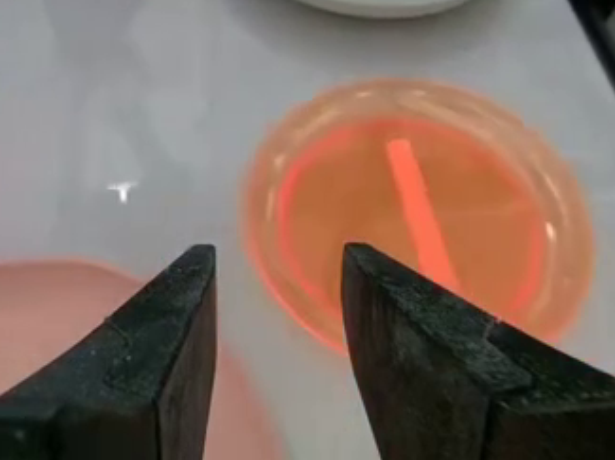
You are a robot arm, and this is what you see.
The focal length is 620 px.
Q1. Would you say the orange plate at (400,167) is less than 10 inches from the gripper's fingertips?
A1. Yes

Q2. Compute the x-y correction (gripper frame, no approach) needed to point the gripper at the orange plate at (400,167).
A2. Right: 3.0 inches and down: 1.8 inches

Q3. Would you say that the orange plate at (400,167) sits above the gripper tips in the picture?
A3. Yes

